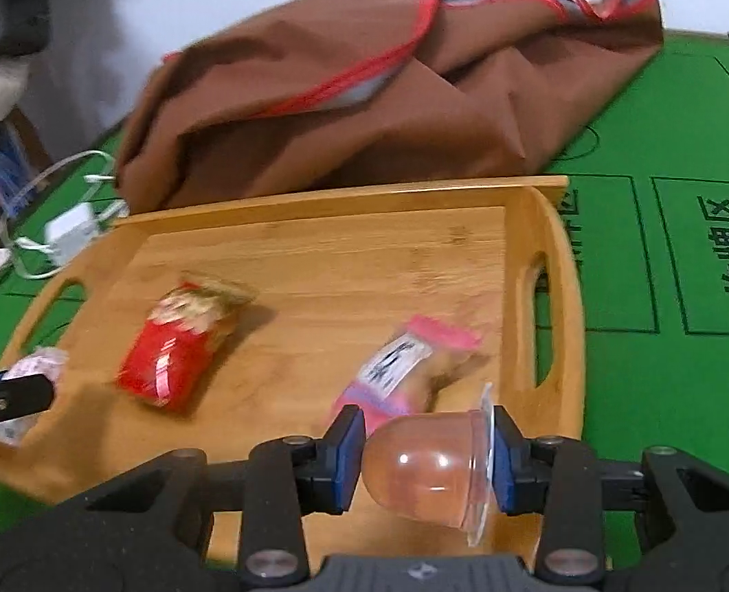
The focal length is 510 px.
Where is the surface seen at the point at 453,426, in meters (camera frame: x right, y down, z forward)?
(0.023, 0.035, 0.131)

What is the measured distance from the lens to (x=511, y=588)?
5.1 cm

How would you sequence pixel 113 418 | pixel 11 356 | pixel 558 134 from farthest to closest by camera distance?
pixel 558 134 > pixel 11 356 > pixel 113 418

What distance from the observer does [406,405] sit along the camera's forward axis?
0.699ft

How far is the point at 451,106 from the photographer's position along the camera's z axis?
310 millimetres

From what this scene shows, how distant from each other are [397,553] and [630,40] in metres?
0.606

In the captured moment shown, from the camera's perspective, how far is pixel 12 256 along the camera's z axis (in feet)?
1.643

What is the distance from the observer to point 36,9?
62.1 cm

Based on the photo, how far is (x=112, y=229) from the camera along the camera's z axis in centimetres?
42.0

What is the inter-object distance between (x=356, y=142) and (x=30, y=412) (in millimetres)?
256

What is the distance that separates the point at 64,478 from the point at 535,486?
0.907 ft

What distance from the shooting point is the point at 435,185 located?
13.26 inches

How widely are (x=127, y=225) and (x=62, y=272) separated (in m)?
0.077

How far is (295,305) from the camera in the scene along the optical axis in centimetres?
30.8

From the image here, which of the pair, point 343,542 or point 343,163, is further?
point 343,163

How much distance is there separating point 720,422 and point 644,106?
13.86 inches

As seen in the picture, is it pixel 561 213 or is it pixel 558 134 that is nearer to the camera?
pixel 561 213

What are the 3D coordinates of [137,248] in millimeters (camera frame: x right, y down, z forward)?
(-196, -40, 410)

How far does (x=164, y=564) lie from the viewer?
0.182 feet

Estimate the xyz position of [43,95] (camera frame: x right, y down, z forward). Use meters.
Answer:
(-0.814, -0.488, 1.022)

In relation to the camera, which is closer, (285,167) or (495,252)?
(495,252)

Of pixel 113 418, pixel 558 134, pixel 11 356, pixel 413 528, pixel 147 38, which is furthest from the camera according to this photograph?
pixel 147 38

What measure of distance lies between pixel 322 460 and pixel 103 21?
1.089 meters
